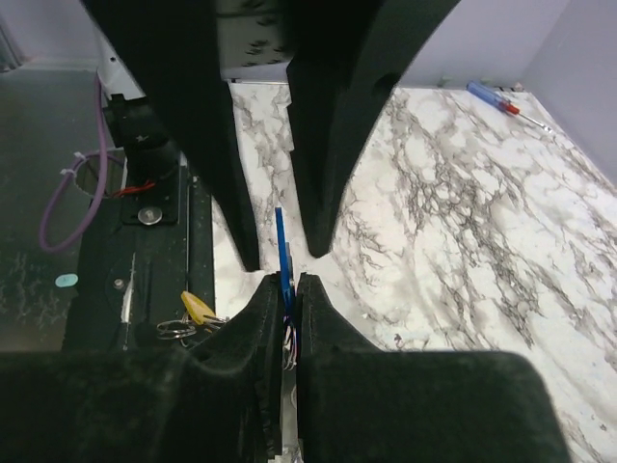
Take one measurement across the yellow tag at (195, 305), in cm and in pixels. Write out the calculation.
Physical size ≈ 3.9 cm
Edge pixels: (186, 291), (205, 319)
Size in the image = √((205 - 186)² + (319 - 291)²) = 34 px
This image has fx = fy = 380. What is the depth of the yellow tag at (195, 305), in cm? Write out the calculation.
Depth = focal length × physical size / size in the image = 380 × 3.9 / 34 = 43.6 cm
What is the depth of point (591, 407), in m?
0.429
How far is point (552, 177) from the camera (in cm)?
67.0
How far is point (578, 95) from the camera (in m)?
0.746
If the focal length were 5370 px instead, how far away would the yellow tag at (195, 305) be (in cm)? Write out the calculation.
Depth = focal length × physical size / size in the image = 5370 × 3.9 / 34 = 616.0 cm
